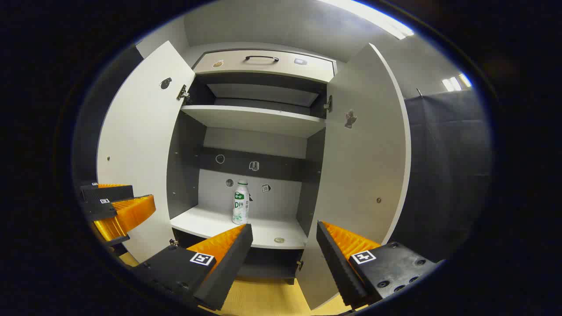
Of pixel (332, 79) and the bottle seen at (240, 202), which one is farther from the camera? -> Between the bottle seen at (240, 202) and pixel (332, 79), the object deeper in the scene is the bottle seen at (240, 202).
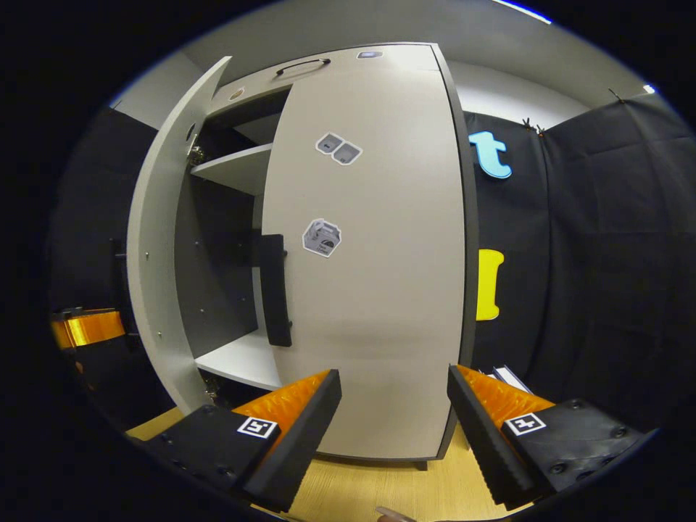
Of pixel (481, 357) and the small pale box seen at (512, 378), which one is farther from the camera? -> Between the small pale box seen at (512, 378) and pixel (481, 357), the object deeper in the scene is pixel (481, 357).
